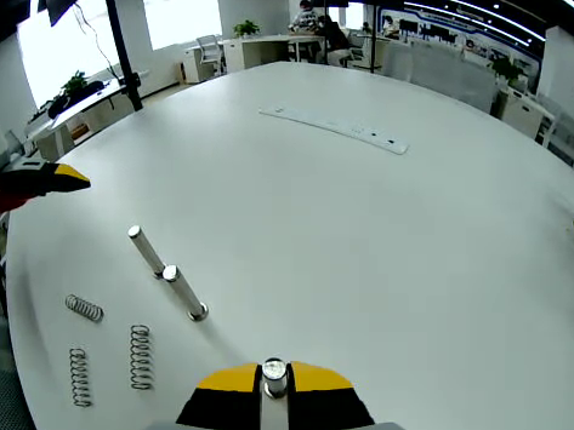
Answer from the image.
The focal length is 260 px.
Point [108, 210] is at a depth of 29.9 cm.
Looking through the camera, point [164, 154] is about 39.9 cm away.
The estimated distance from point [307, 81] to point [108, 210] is 64.2 cm.
